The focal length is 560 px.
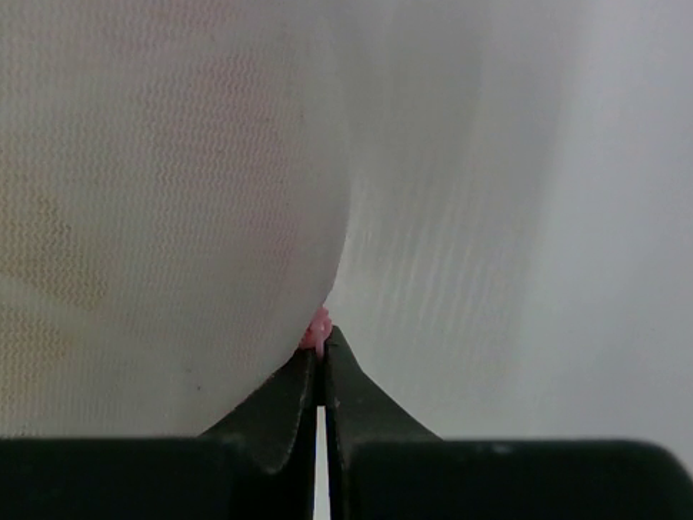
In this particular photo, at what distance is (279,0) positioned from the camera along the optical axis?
126 millimetres

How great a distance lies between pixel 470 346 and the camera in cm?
18.4

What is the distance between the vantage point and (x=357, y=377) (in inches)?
4.18

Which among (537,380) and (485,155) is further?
(537,380)

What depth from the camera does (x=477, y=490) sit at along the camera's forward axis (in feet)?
0.11

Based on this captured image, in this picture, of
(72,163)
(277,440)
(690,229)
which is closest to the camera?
(277,440)

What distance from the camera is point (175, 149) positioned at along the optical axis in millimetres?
127

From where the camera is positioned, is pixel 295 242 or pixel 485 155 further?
pixel 485 155

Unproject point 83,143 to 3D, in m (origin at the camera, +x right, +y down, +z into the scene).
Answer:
(-0.059, -0.026, 0.122)

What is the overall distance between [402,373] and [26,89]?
0.426ft

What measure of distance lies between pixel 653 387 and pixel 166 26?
7.81 inches

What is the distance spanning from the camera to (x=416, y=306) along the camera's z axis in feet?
0.57

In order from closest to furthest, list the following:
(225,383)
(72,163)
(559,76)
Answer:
(72,163), (225,383), (559,76)

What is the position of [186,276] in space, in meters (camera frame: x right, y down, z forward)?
(-0.039, 0.004, 0.135)

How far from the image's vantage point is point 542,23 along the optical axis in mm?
162

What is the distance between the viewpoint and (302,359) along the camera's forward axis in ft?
0.38

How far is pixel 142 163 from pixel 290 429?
0.08 metres

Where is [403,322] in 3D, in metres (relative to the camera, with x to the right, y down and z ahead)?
(0.018, 0.019, 0.176)

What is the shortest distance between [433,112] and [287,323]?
0.240ft

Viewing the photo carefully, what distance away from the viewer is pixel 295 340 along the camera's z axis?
0.481ft

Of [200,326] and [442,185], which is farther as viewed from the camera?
[442,185]

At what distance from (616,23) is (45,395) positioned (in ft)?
0.61

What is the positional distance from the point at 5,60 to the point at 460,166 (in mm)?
119
